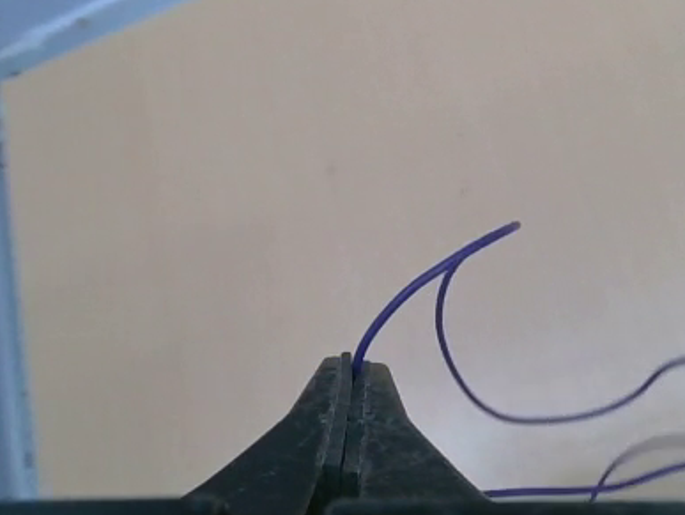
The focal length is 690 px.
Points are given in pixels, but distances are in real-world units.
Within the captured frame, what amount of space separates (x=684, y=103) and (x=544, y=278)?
0.118m

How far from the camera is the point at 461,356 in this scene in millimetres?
353

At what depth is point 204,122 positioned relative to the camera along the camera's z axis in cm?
44.6

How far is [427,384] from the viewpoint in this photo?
35.4 cm

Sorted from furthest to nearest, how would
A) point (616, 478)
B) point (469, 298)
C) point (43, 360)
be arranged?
point (43, 360) > point (469, 298) > point (616, 478)

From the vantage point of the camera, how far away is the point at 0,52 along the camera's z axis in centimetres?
53.8

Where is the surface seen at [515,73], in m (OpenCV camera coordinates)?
(0.097, -0.103, 0.388)

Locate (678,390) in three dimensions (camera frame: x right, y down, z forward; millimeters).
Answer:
(160, 63, 316)

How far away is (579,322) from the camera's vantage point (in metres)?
0.339

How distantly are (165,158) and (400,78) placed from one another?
0.156 metres

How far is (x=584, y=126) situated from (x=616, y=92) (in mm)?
25

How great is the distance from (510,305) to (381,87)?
152 millimetres

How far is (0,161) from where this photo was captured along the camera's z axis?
0.507 meters

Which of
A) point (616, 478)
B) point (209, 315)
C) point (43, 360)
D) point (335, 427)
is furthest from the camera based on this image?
point (43, 360)

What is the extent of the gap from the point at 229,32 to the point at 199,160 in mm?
89

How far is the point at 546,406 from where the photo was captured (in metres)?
0.332

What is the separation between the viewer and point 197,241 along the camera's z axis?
0.422 metres

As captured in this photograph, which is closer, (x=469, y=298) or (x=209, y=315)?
(x=469, y=298)

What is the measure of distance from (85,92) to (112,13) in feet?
0.216

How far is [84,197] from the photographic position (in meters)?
0.460

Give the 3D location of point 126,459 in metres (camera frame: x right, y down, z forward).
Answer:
(-0.123, 0.115, 0.396)

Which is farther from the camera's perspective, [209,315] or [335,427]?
[209,315]

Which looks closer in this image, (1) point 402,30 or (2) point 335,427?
(2) point 335,427
